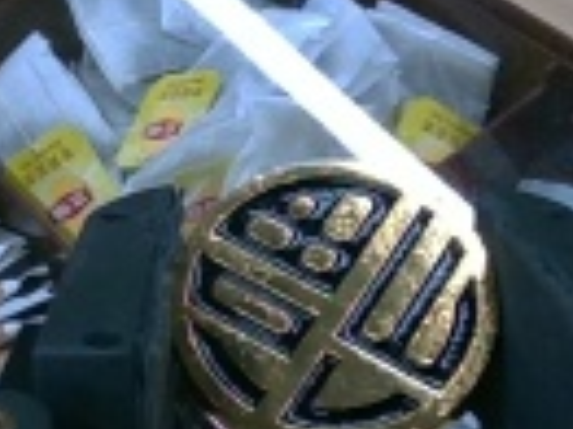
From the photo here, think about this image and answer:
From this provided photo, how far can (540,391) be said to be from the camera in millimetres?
79

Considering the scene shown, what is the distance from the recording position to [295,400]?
80mm

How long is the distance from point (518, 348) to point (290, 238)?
22mm

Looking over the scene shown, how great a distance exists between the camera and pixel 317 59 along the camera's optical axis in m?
0.258

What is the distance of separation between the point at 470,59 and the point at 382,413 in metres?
0.193

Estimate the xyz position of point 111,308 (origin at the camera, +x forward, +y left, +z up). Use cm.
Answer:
(7.5, 1.4, -0.7)

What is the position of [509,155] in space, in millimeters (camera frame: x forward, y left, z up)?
(249, -57, 15)

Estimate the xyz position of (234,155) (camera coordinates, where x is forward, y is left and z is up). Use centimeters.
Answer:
(23.7, 1.3, 1.5)

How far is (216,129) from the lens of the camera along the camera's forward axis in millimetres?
235

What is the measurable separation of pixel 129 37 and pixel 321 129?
6.9 centimetres

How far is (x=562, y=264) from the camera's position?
0.268 ft

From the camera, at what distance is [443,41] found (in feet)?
0.854

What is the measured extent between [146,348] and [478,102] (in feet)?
0.676

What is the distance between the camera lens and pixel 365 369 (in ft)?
0.266

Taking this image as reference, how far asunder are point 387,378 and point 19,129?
20.3 centimetres

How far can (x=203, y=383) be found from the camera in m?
0.081

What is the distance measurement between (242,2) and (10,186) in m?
0.097

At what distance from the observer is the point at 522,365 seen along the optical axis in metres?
0.083
